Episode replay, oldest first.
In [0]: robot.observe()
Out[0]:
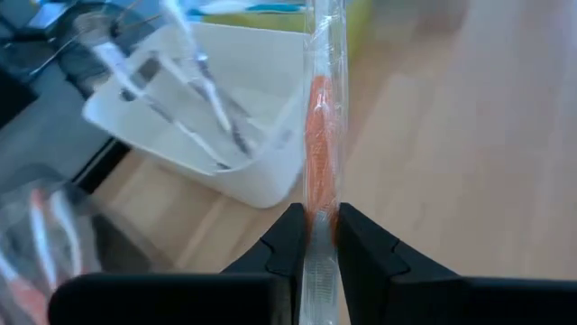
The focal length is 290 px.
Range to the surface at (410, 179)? 24.2 centimeters
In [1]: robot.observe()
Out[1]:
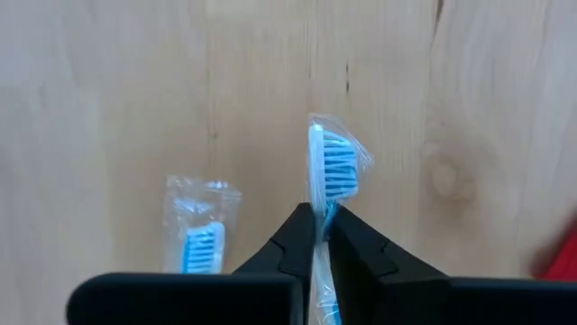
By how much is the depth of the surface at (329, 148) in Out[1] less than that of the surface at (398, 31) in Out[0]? 22.3 centimeters
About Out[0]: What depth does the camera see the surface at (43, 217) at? 22.1 centimeters
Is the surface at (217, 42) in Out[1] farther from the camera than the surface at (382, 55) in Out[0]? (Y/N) N
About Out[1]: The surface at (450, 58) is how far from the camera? 12.0 centimeters
